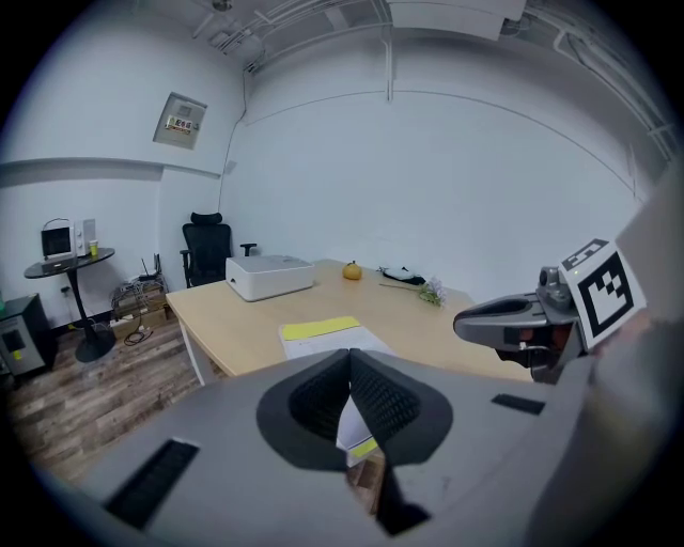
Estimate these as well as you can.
I'm checking: the point at [306, 316] further than 100 centimetres from the camera? (yes/no)
No
For this image, determine the depth of the point at [468, 157].
Somewhere near 73.4 centimetres.
Estimate depth: the point at [384, 286].
Depth: 75.7 centimetres.
Report the depth value at the point at [471, 144].
Approximately 70.4 centimetres.
Looking at this photo, is the point at [341, 306] or the point at [350, 404] farther from where the picture was taken?
The point at [341, 306], by depth.
distance from camera to the point at [268, 206]?
About 134.3 centimetres.
What is the true 3D distance from the point at [350, 404] to the point at [306, 316]?
It comes to 25.0 centimetres.
